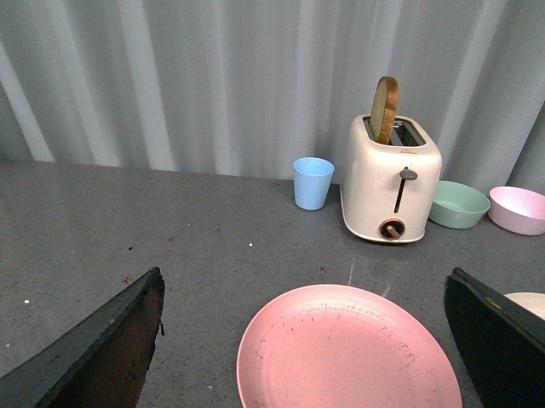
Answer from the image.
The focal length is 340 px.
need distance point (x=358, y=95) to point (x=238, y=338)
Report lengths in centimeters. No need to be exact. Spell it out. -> fifty-one centimetres
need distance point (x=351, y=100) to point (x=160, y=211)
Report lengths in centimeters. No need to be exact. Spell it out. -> forty-three centimetres
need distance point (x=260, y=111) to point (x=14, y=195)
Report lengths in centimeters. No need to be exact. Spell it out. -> fifty-three centimetres
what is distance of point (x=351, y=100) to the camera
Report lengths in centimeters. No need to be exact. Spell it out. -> sixty-eight centimetres
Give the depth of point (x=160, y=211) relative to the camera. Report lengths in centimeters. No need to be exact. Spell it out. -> sixty-five centimetres
